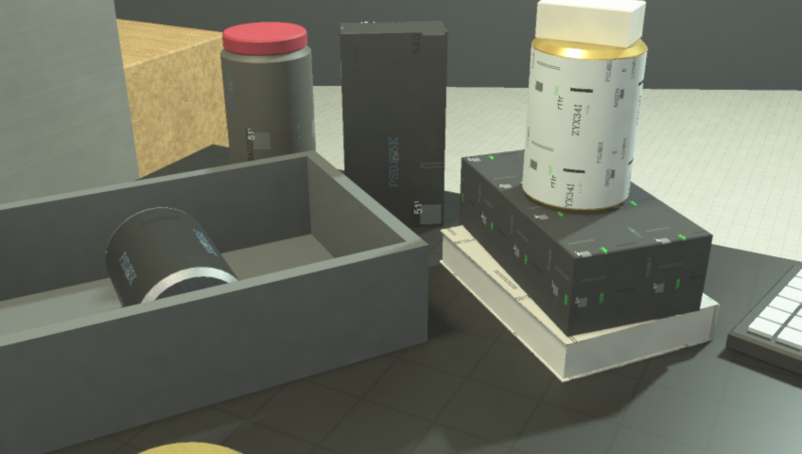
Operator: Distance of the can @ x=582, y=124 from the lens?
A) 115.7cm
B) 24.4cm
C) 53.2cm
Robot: C) 53.2cm
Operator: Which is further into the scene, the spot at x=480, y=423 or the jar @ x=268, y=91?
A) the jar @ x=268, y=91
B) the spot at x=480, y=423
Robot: A) the jar @ x=268, y=91
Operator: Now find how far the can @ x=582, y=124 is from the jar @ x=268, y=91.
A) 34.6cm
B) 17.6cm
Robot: A) 34.6cm
